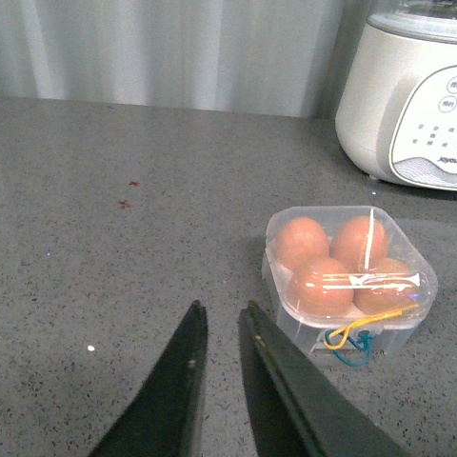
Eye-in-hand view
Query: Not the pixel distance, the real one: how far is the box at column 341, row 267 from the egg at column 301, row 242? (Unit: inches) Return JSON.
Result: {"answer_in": 1.5}
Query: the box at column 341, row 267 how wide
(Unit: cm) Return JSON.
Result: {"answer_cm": 11.6}
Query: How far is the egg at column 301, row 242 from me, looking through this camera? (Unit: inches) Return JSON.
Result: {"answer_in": 11.0}
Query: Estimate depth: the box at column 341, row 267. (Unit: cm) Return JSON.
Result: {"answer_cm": 24.9}
